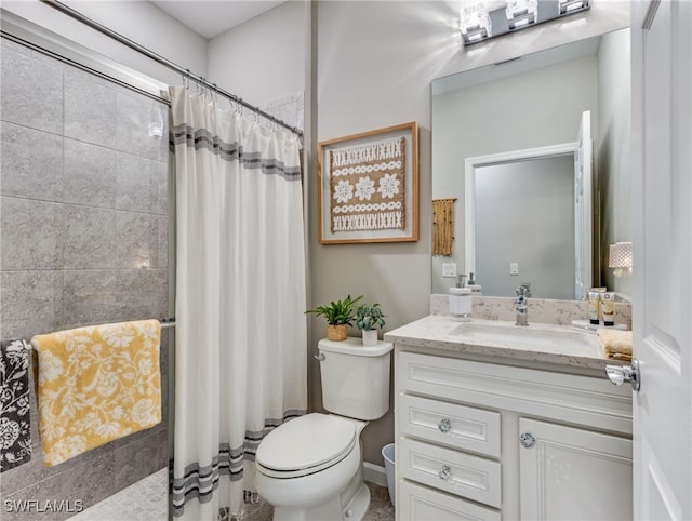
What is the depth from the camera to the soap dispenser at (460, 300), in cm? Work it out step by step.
Edges: (460, 274), (460, 320)
Actual size across the line of sight ≈ 21.6 cm
Size in pixels = 320 - 274 = 46 px
Focal length ≈ 350 px
Distance from the camera = focal length * actual size / size in pixels = 350 * 21.6 / 46 = 164.3 cm
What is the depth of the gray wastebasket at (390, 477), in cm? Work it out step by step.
Edges: (391, 442), (392, 505)
Actual size across the line of sight ≈ 31.2 cm
Size in pixels = sqrt((392 - 391)^2 + (505 - 442)^2) = 63 px
Distance from the camera = focal length * actual size / size in pixels = 350 * 31.2 / 63 = 173.3 cm
